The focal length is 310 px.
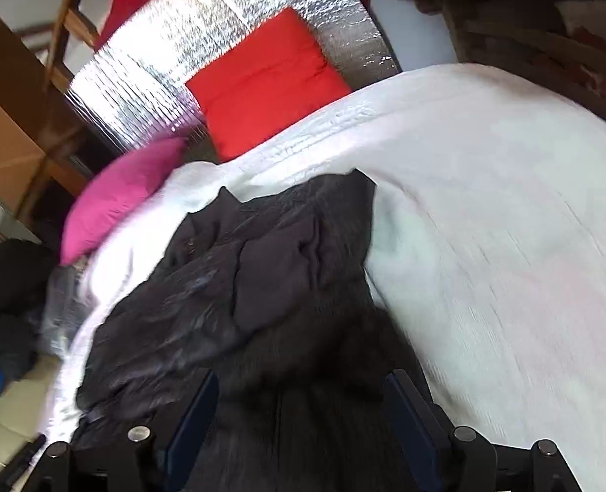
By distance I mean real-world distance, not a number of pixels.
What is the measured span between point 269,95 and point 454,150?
0.57 m

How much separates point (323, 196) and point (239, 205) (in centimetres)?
17.4

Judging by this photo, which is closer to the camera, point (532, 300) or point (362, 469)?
point (362, 469)

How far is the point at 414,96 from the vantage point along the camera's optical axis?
44.9cm

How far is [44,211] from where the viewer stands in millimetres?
846

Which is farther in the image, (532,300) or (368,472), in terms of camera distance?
(532,300)

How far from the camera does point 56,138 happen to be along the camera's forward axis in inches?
30.17

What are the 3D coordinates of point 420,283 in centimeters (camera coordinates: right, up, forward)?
(9.1, -2.7, 22.2)

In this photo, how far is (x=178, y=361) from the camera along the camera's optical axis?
246 mm

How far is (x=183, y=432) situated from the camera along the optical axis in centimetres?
6.9

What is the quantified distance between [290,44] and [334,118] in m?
0.35

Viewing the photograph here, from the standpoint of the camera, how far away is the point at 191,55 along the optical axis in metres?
0.79

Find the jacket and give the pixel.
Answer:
[242,279]

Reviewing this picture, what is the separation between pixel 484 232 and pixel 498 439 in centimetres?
15.9

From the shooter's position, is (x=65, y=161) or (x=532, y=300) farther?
(x=65, y=161)

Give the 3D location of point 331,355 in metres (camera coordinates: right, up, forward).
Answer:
(0.020, -0.074, 0.197)

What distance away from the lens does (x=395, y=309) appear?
0.22m

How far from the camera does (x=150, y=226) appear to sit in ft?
2.07
